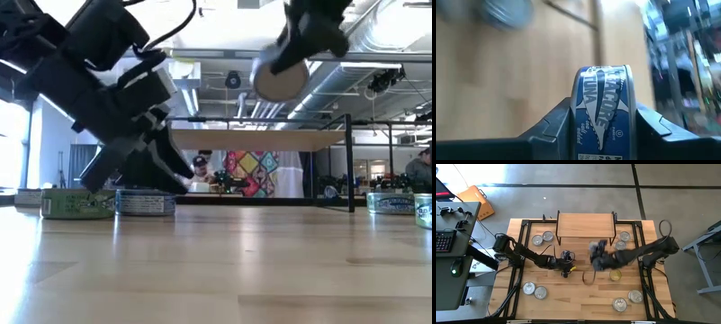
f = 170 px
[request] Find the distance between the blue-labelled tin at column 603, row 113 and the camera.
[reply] Maybe 8.3 cm.
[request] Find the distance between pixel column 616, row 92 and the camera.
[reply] Maybe 8.7 cm.
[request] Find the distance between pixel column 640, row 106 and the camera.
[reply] Maybe 8.8 cm.
